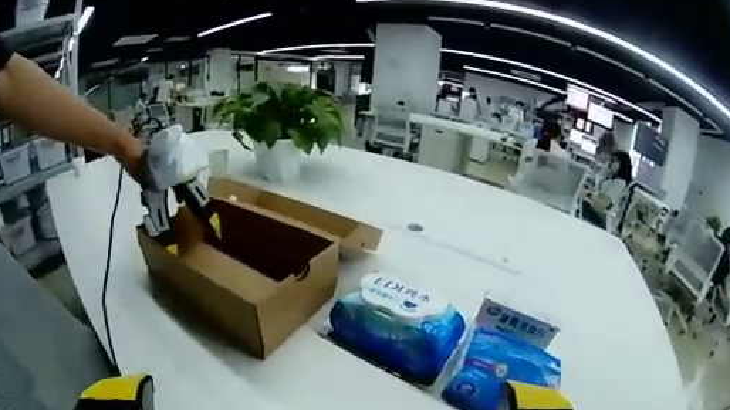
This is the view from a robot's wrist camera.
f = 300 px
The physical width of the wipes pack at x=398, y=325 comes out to 0.100 metres.
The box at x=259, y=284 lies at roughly 0.443 metres from the camera.
